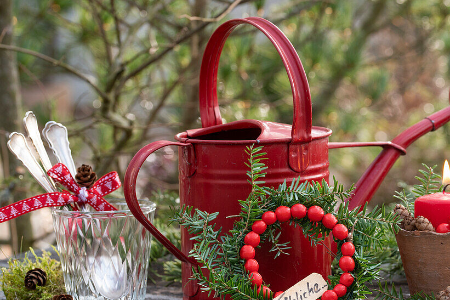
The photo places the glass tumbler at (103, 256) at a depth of 769 mm.
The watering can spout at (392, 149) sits 821 mm from the camera.
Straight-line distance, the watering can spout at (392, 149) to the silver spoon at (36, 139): 342 mm.
